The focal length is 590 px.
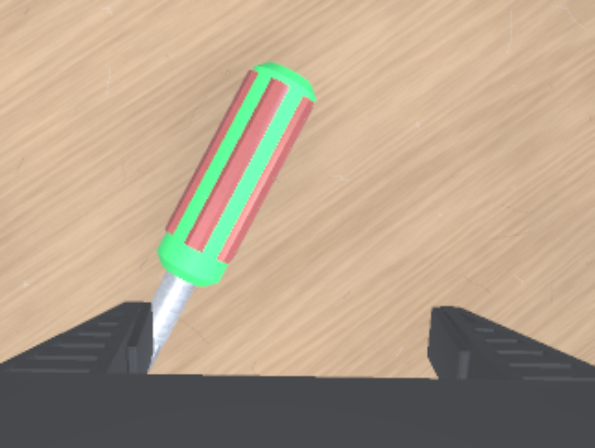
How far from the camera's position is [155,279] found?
7.31 inches

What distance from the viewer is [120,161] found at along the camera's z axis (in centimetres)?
17.4

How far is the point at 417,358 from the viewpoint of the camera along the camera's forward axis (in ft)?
0.740

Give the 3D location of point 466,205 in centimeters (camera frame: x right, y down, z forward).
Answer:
(6.1, -0.7, 21.9)

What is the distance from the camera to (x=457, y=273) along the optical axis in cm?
22.4

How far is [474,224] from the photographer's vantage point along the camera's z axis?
0.222 meters

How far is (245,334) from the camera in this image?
200 millimetres

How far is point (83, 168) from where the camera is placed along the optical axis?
0.171m

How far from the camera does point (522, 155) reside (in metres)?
0.223
